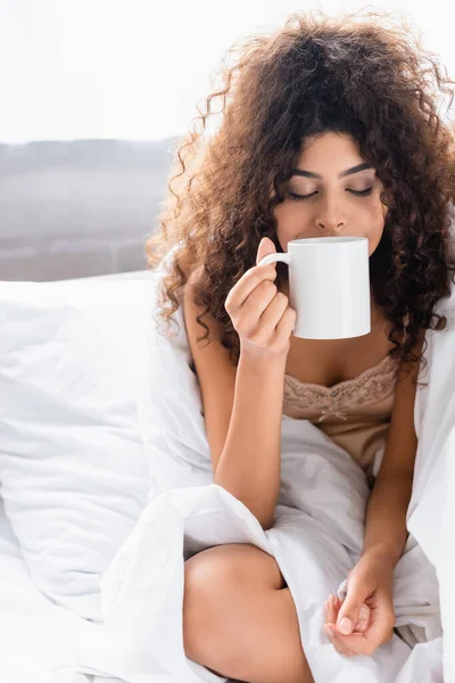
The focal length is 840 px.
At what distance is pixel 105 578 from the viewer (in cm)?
98

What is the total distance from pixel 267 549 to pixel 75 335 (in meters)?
0.58

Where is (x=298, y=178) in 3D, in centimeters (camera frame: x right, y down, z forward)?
(9, -20, 102)

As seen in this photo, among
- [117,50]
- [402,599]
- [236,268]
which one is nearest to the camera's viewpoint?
[402,599]

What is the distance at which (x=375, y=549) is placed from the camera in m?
1.02

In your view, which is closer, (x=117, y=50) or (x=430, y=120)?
(x=430, y=120)

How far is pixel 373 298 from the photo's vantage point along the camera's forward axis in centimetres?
120

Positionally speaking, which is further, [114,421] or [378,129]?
[114,421]

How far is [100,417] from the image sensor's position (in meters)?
1.36

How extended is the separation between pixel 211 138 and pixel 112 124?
649mm

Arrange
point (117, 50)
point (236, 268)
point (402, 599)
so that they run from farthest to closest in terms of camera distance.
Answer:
point (117, 50)
point (236, 268)
point (402, 599)

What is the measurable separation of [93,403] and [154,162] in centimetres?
70

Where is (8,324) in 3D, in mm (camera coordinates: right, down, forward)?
(-365, -28, 1399)

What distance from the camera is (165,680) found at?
35.1 inches

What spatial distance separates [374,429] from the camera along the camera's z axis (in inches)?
50.1

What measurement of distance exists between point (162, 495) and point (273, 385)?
0.19m

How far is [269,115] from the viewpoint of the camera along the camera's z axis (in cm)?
104

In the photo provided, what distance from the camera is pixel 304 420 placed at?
48.3 inches

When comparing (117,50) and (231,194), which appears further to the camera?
(117,50)

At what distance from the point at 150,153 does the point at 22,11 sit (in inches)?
15.2

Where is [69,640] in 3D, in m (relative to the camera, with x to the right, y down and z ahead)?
(-0.19, 0.36, 1.00)

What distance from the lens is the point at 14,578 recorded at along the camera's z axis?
1158 millimetres

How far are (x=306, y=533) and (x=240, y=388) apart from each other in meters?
0.20
